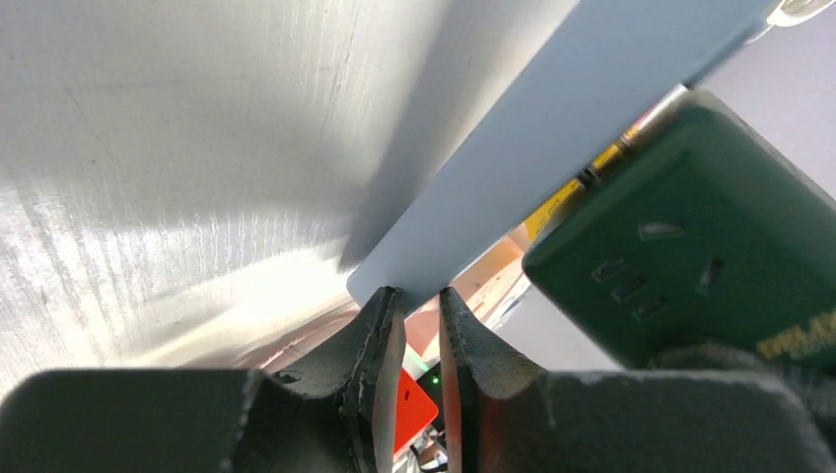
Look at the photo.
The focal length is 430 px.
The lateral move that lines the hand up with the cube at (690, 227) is 57mm right.
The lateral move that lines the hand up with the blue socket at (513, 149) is 24mm right.
